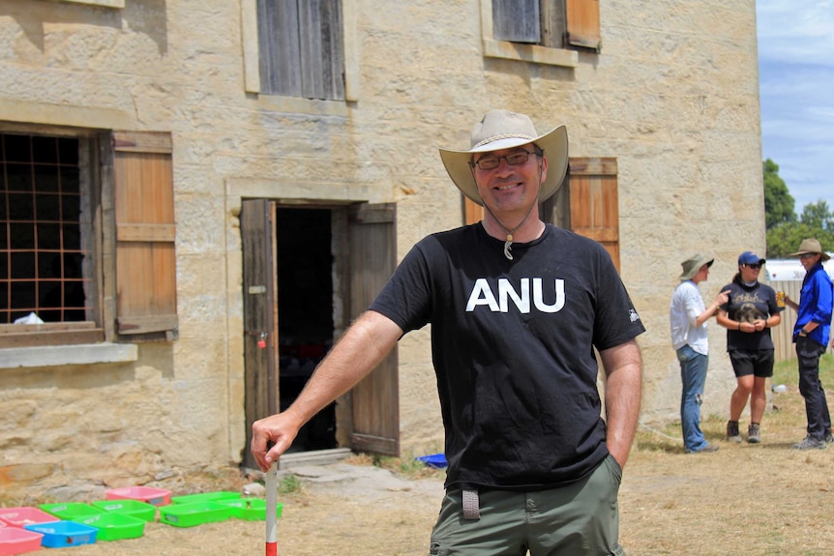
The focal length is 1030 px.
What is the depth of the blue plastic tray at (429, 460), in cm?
880.5
